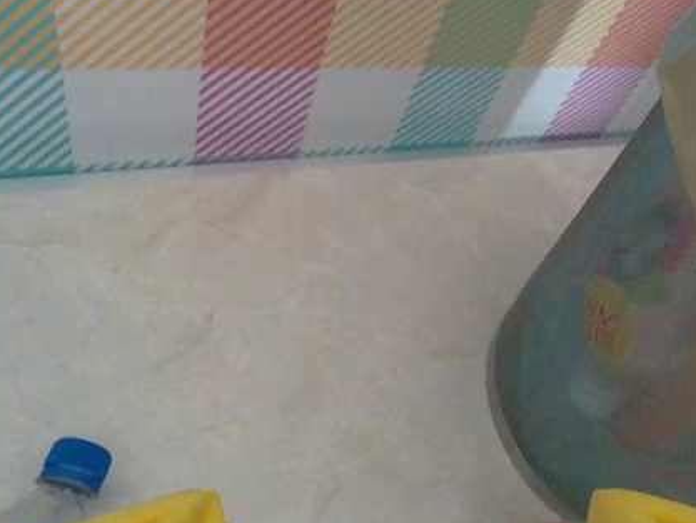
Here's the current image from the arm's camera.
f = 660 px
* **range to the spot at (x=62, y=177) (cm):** 49.7
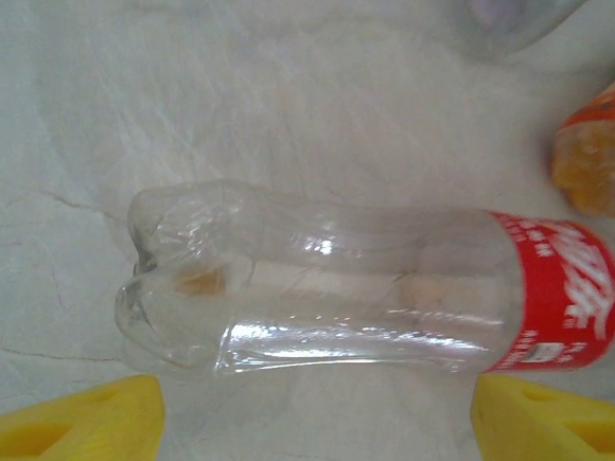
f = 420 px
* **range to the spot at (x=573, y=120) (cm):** 19.7
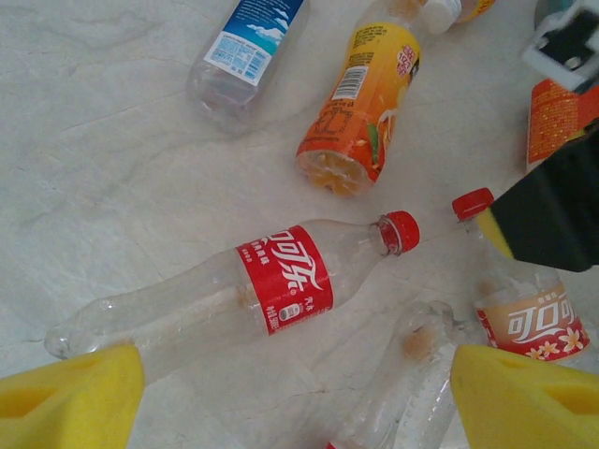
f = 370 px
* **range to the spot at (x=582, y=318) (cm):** 31.3
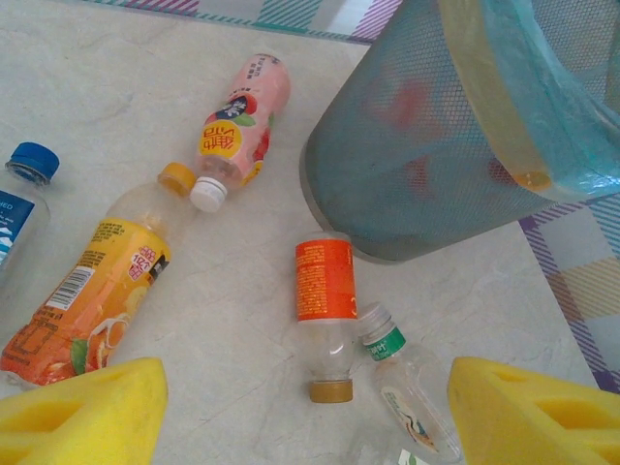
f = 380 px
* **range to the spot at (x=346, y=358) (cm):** 35.2
